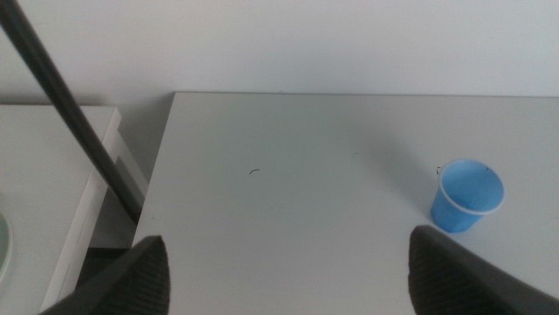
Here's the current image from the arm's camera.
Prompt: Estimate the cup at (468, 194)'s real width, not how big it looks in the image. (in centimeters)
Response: Roughly 9.1cm.

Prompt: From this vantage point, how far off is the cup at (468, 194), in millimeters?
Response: Somewhere near 482mm.

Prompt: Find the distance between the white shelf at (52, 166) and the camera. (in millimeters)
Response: That's 576mm.

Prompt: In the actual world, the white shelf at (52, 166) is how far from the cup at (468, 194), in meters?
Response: Looks like 0.566m.

